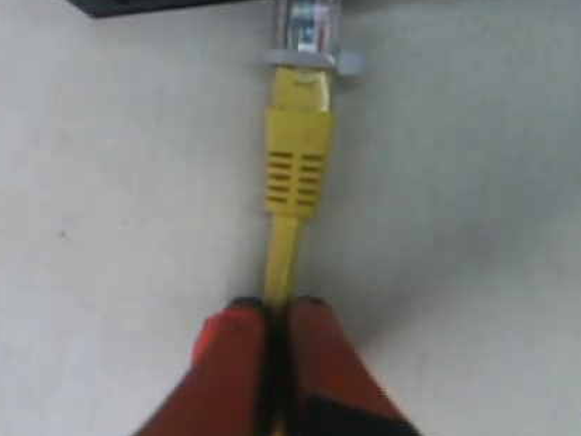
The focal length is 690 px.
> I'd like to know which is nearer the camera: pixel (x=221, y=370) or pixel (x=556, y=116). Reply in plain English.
Pixel (x=221, y=370) is in front.
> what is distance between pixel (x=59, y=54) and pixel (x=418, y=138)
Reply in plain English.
65 mm or so.
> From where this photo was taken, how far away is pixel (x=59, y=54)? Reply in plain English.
Looks like 121 mm.
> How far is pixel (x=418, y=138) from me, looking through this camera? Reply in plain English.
Around 121 mm.
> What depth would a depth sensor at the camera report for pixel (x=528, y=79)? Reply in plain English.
It's roughly 121 mm from the lens.
